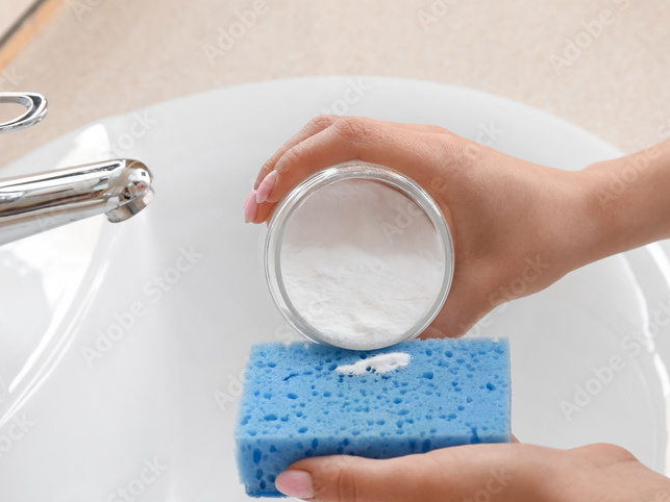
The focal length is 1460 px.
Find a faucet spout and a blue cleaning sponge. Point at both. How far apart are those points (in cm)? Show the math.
Faucet spout: at (45, 203), depth ≈ 64.8 cm
Blue cleaning sponge: at (367, 403), depth ≈ 64.0 cm
Gap across the image ≈ 16.8 cm
Depth gap = 64.8 − 64.0 = 0.8 cm
Straight-line distance = √(gap across the image² + depth gap²) = √(16.8² + 0.8²) = 16.8 cm
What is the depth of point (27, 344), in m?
0.720
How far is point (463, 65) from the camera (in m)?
0.965
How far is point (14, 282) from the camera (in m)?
0.749
